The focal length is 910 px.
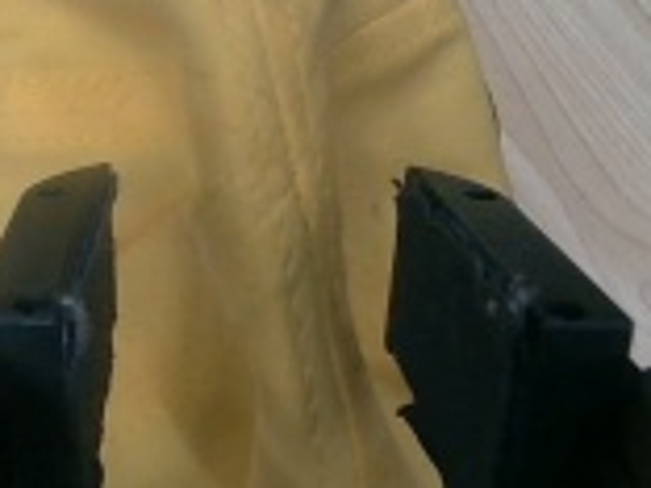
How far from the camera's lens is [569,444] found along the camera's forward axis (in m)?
0.08

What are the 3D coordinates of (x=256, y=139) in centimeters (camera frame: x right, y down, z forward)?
(-0.7, -1.1, 9.1)

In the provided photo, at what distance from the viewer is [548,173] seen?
27.0 cm

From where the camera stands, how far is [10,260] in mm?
78

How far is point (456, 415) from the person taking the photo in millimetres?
88

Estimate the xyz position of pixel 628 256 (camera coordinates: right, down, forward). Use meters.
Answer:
(0.082, 0.003, 0.272)

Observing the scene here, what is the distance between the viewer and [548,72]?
275 mm

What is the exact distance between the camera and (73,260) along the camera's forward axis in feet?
0.26

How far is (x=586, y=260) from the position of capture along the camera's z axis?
0.27 meters

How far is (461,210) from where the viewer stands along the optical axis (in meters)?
0.09

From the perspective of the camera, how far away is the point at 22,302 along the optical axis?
7.2 centimetres

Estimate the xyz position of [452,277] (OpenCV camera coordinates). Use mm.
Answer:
(11, 3, 89)
